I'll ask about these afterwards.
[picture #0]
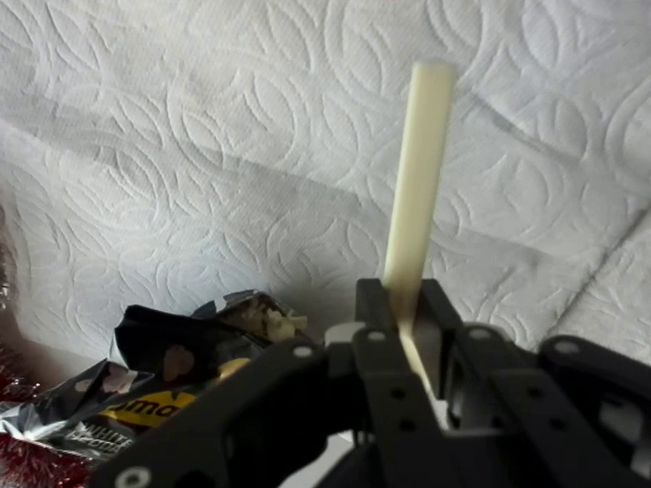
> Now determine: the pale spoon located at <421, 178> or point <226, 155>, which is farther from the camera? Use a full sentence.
Comparing point <226, 155> and the pale spoon located at <421, 178>, the more distant object is point <226, 155>.
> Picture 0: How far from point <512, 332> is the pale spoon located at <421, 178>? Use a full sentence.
The real-world distance between the pale spoon located at <421, 178> and point <512, 332> is approximately 5.7 inches.
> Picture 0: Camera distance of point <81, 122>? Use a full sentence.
Measured from the camera, point <81, 122> is 8.7 inches away.
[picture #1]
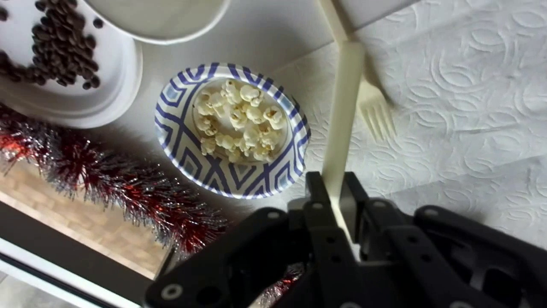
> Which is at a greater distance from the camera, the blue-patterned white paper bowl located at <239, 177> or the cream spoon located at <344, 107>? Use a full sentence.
Looking at the blue-patterned white paper bowl located at <239, 177> and the cream spoon located at <344, 107>, the one further back is the blue-patterned white paper bowl.
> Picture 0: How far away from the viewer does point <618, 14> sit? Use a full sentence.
The depth of point <618, 14> is 6.6 inches.
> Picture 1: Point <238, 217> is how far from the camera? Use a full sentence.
The z-distance from the camera to point <238, 217> is 16.3 inches.
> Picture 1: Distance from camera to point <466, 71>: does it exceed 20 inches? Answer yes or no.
No
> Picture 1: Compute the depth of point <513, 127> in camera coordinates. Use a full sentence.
From where the picture was taken, point <513, 127> is about 10.9 inches away.
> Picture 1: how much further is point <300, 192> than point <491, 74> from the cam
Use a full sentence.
The depth of point <300, 192> exceeds that of point <491, 74> by 4.4 inches.
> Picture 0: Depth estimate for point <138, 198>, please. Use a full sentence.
From where the picture was taken, point <138, 198> is about 9.5 inches away.
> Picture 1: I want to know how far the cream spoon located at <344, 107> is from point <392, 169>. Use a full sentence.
A string stretched from the cream spoon located at <344, 107> to point <392, 169> would measure 7.7 inches.
